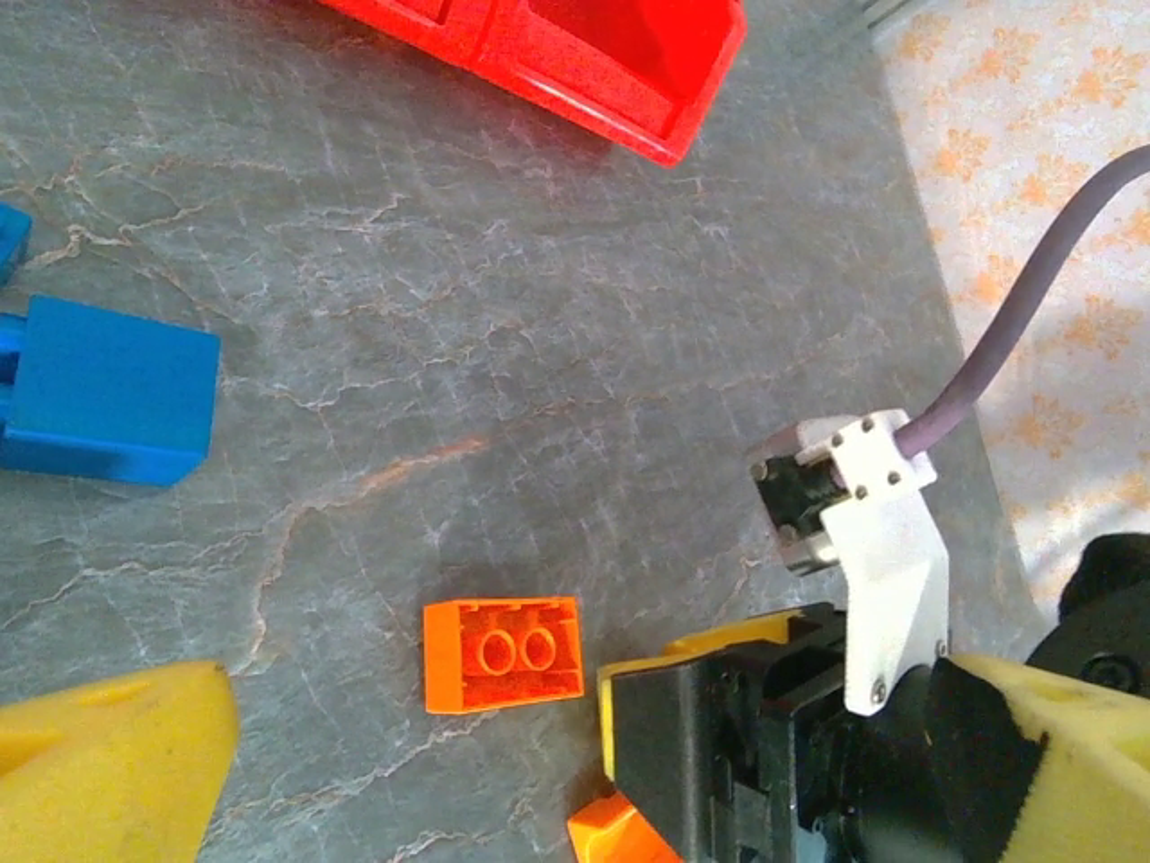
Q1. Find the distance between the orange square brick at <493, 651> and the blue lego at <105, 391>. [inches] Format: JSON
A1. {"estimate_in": 5.0}

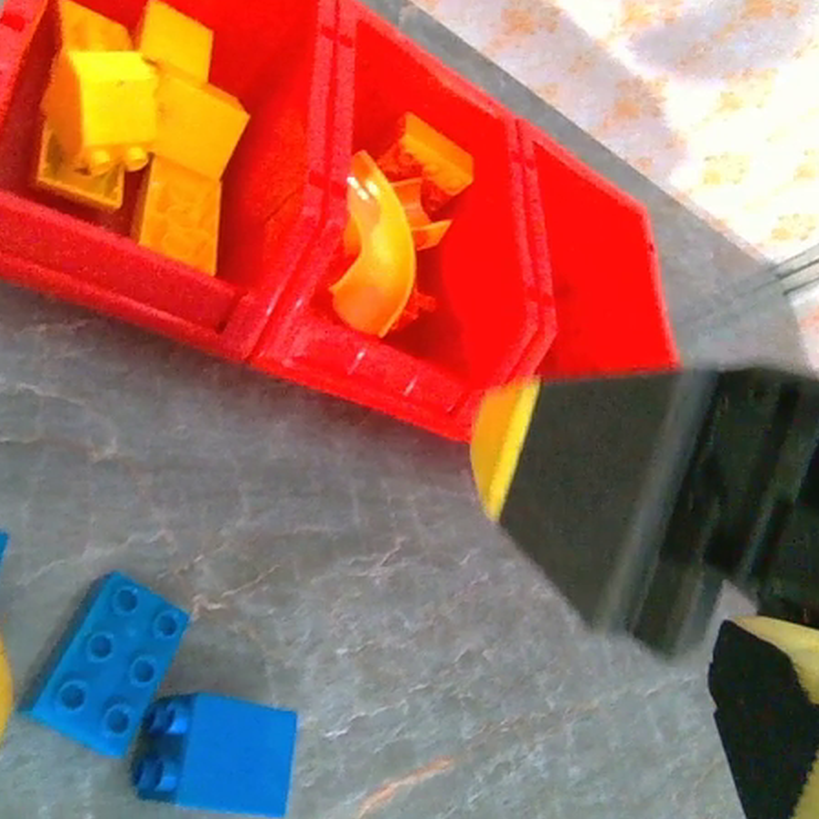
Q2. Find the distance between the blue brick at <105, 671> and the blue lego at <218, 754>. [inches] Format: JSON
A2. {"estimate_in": 1.7}

